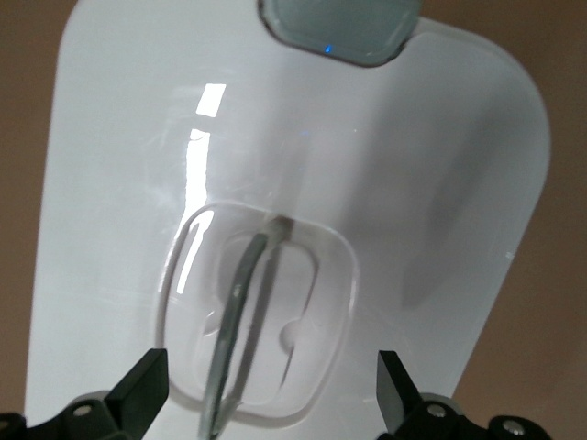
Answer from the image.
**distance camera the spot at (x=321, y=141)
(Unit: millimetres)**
167 mm

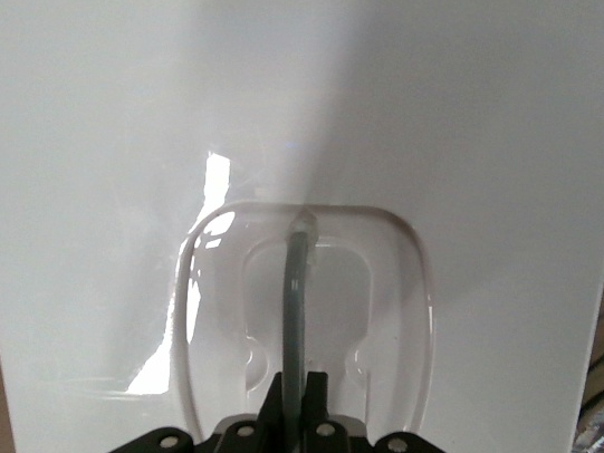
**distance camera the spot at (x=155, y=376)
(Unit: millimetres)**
232 mm

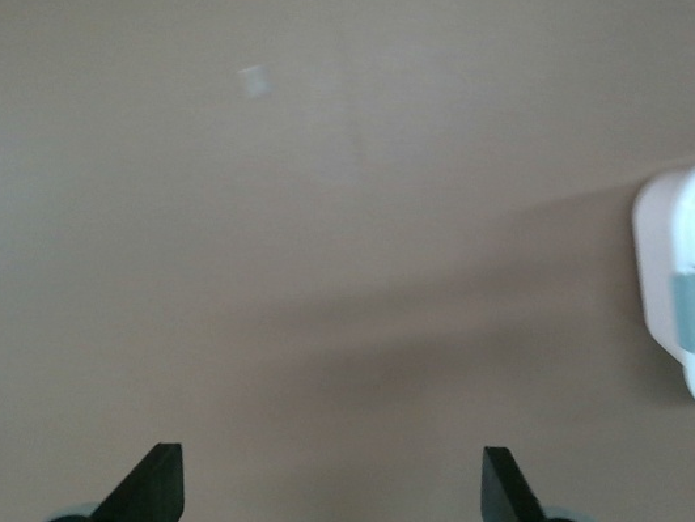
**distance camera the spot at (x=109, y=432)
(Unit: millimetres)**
615 mm

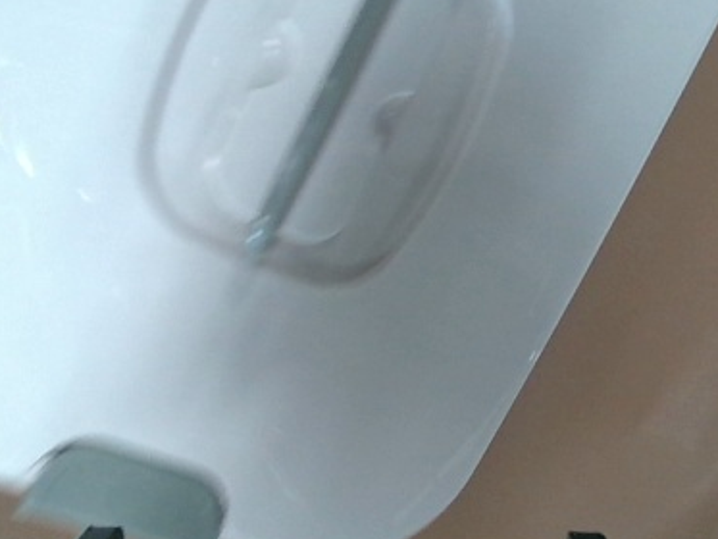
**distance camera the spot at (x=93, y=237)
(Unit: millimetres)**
243 mm

